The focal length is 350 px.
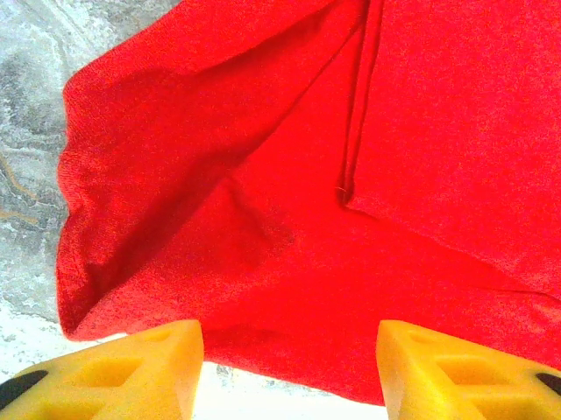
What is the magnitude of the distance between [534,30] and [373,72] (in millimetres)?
83

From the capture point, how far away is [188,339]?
0.082 metres

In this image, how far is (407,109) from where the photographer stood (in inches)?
5.64

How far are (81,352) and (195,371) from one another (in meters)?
0.028

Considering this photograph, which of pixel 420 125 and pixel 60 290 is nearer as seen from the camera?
pixel 60 290

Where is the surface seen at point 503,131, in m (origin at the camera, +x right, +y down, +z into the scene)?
(0.098, -0.035, 0.153)

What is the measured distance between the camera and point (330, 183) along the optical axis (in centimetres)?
13.9

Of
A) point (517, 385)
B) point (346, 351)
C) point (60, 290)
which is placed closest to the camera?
point (517, 385)

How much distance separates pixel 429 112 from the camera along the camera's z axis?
0.145 metres

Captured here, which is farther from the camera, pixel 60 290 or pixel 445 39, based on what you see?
pixel 445 39

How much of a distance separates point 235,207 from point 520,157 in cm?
13.1

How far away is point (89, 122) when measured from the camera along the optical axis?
118 millimetres

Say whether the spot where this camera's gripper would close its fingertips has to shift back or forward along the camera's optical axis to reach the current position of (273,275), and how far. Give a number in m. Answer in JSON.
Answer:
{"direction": "forward", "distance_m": 0.037}

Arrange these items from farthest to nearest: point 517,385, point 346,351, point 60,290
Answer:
point 346,351
point 60,290
point 517,385

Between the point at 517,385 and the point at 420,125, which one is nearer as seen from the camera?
the point at 517,385

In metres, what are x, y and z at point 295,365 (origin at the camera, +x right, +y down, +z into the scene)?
(0.004, 0.062, 0.137)

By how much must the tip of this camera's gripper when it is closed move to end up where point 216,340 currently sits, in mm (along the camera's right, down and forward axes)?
(-27, 15, 38)

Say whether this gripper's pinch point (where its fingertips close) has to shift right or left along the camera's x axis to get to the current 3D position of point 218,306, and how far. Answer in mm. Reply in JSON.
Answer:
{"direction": "left", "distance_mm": 25}

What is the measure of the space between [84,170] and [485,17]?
0.175 metres

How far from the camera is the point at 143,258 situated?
0.122m

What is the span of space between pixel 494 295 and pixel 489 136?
0.071m

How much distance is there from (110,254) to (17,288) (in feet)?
0.131

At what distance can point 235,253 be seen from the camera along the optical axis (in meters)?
0.127

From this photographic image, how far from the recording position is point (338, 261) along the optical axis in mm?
139

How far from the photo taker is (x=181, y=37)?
0.389 feet

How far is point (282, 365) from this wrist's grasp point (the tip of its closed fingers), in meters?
0.050

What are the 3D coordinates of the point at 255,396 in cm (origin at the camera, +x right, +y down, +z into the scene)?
(-1.3, 8.1, 14.8)
